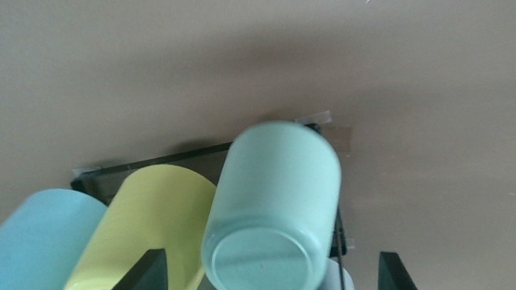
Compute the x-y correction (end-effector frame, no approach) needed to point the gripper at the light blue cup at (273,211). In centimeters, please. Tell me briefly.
Roughly 0.1 cm left and 2.2 cm up.
